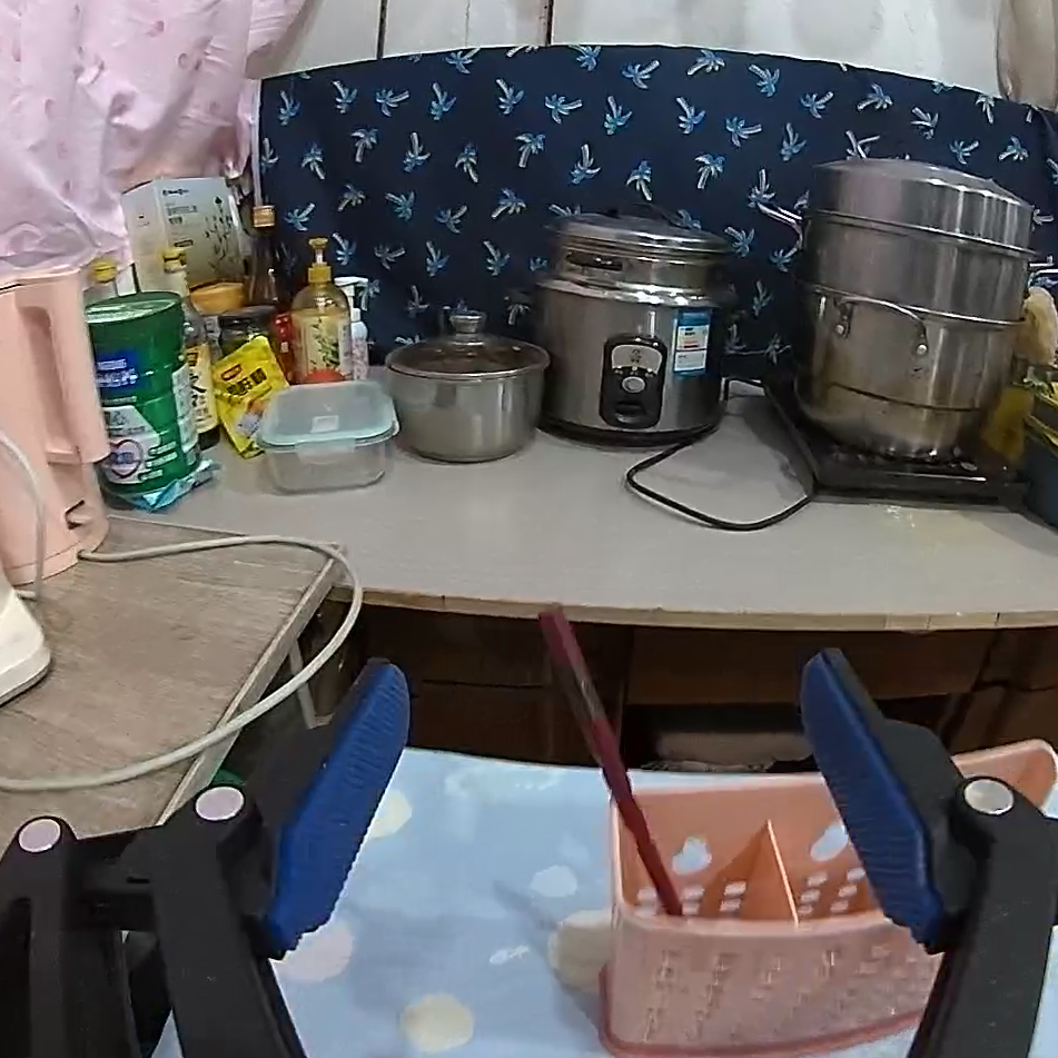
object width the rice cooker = 22.8cm
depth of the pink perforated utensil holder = 19.6cm
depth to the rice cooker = 74.3cm
